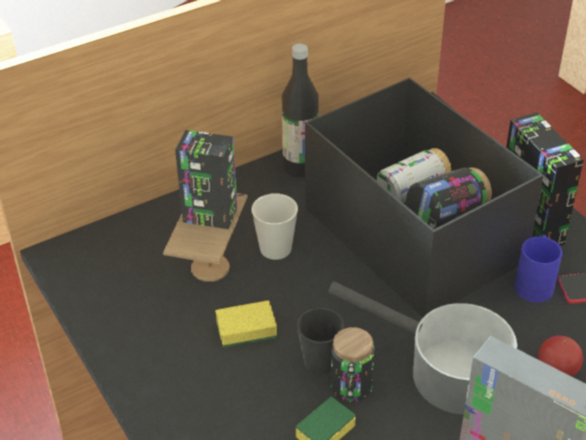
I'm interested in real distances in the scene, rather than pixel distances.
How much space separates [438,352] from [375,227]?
10.16 inches

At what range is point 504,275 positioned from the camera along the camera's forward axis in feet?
6.632

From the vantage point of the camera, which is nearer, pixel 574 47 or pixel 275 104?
pixel 275 104

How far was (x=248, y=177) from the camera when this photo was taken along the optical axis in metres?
2.246

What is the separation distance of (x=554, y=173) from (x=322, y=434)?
64.9cm

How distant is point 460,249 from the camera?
73.84 inches

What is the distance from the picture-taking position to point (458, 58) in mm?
4217

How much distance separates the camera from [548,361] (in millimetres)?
1798

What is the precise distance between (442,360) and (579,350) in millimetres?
235

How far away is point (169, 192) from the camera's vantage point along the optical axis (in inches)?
87.04

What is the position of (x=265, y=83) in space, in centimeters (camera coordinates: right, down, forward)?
(-5.6, -28.2, 217.6)

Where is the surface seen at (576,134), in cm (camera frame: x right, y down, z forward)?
(103.7, -31.3, 384.4)

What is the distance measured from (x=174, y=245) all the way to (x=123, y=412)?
0.318 m

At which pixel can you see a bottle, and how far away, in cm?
(298, 112), 212.8 cm

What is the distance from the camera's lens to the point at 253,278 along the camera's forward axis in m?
2.023

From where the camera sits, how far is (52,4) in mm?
3998

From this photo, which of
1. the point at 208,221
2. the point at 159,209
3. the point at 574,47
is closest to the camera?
the point at 208,221

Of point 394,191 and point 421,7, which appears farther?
point 421,7
